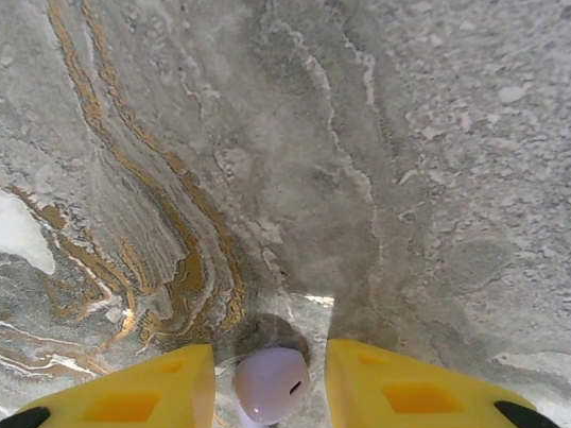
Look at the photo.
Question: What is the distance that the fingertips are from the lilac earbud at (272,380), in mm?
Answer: about 6 mm

